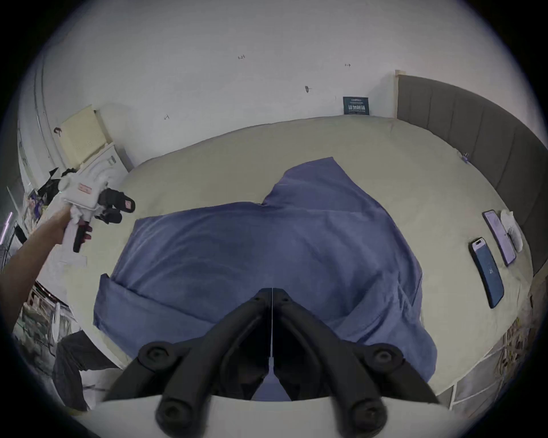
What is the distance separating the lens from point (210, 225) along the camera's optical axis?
0.313 m

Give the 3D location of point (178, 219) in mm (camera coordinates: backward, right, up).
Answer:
(-337, -224, -2)

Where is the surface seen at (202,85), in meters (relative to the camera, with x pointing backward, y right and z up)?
(-0.728, -0.453, 0.841)

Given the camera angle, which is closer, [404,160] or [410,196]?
[410,196]

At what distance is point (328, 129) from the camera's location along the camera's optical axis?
62.1 cm

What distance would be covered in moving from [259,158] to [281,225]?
320 mm

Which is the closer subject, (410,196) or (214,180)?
(410,196)

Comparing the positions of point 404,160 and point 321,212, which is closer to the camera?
point 321,212

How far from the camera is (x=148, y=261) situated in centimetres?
27.9

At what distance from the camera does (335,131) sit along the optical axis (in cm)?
59.2

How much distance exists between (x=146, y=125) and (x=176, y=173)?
834 mm

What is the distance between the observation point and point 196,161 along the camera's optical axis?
0.652 meters

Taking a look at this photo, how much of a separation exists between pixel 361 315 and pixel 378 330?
3.2 cm

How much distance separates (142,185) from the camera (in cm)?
65.1

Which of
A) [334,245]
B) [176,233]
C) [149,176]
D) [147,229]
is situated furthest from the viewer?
[149,176]

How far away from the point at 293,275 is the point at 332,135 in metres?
0.566

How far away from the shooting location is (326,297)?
0.193m

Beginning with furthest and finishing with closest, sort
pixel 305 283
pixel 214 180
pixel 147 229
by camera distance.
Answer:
pixel 214 180 > pixel 147 229 > pixel 305 283

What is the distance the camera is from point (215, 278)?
23.7 centimetres

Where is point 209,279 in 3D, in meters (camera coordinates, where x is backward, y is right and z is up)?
(-0.237, -0.104, -0.096)

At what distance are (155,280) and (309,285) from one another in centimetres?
28.3

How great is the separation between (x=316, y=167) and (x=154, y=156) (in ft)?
4.573

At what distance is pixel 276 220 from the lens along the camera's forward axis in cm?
29.1
